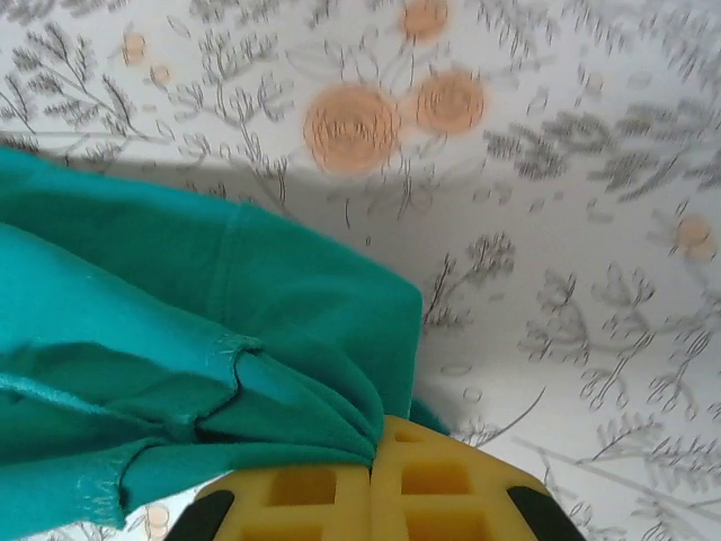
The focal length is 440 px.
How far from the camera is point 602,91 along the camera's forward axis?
17.0cm

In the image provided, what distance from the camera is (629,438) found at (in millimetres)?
158

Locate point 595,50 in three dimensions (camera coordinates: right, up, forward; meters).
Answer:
(0.092, 0.087, 0.172)

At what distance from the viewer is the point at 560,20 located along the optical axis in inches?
6.88

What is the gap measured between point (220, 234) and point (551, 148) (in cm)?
13.3

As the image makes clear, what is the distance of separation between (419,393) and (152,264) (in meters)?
0.11

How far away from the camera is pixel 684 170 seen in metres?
0.16

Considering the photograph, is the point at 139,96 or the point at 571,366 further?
the point at 139,96

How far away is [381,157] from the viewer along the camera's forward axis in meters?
0.18

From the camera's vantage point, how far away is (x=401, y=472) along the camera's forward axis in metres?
0.07

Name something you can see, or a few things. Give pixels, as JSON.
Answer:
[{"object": "t-shirt", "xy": [169, 338]}]

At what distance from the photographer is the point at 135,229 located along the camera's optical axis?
172 millimetres

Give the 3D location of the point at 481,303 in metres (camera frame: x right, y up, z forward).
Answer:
(0.045, -0.013, 0.168)

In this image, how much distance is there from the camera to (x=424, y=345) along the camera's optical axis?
17.0 centimetres

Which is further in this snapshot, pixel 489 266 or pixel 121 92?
pixel 121 92

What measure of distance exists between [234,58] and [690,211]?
19.3cm

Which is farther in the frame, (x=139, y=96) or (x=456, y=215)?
(x=139, y=96)

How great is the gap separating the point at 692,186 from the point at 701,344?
0.06 m
